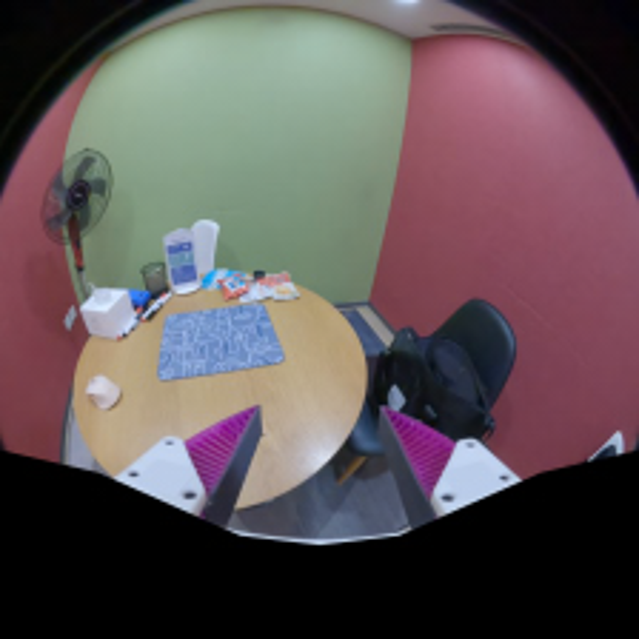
Find a round wooden table. Give the pixel, then the depth in centimeters.
x=166, y=420, 37.7cm

i need the depth for the point at x=340, y=320
Use a full sentence.
In this image, the depth of the point at x=340, y=320 is roughly 71.1cm.

Tell me how far into the scene the back wall at x=272, y=129 sits, measured from the camera. Use a full sentence.
The z-distance from the camera to the back wall at x=272, y=129 is 111.6cm.

Is the gap between the camera and the dark bag smaller than 100cm? (yes/no)
Yes

Where in the image do you see the grey-blue patterned mat, and how far from the camera (in centimeters)?
x=221, y=343, 57.0cm

Is the camera more than 200cm away from the point at x=178, y=135? (yes/no)
No

